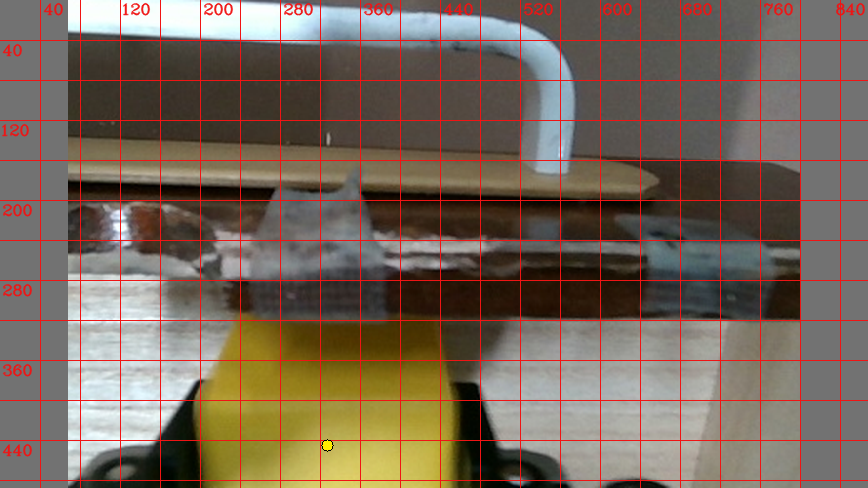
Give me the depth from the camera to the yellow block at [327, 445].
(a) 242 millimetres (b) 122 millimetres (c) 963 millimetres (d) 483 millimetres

b

